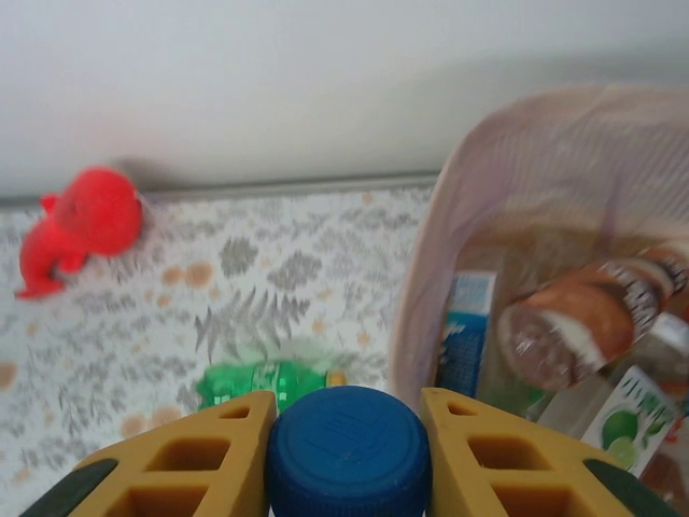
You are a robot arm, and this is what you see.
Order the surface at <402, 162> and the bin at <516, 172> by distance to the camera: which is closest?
The bin at <516, 172> is the nearer one.

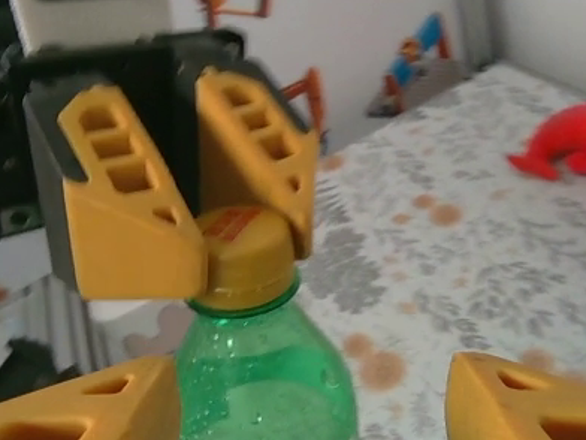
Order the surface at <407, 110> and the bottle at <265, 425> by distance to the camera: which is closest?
The bottle at <265, 425> is the nearer one.

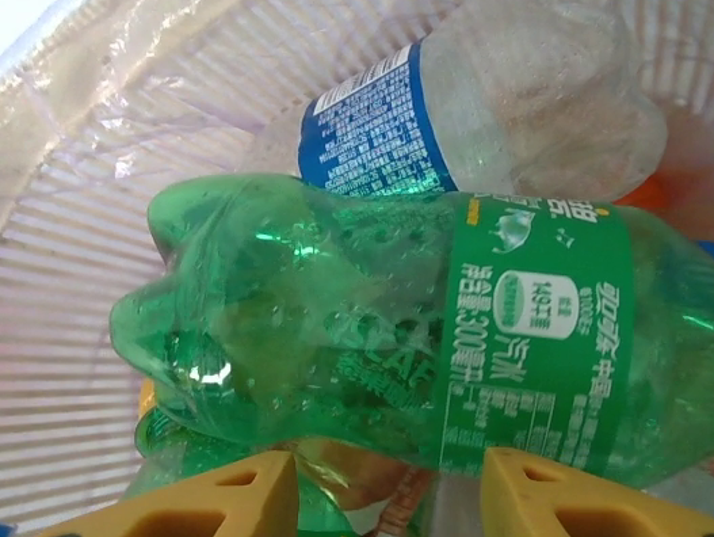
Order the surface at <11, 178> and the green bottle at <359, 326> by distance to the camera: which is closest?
The green bottle at <359, 326> is the nearer one.

